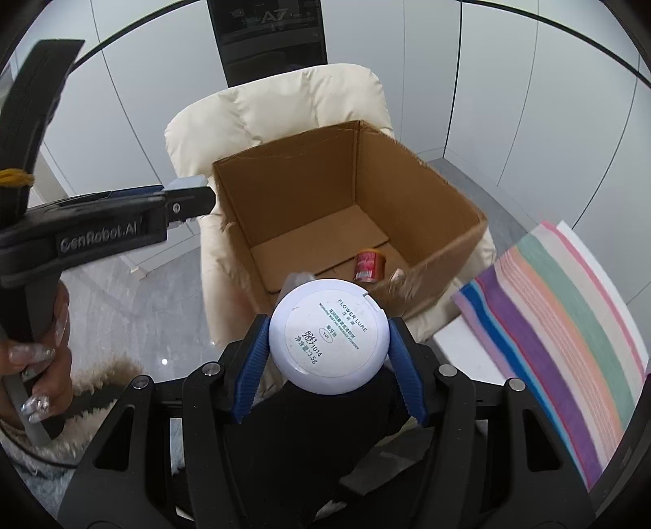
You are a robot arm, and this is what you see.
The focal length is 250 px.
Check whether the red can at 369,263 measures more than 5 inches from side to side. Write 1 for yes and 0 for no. 0
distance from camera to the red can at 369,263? 16.2 inches.
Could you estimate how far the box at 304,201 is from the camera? 19.5 inches.
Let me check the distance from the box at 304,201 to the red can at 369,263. 7.4 inches.
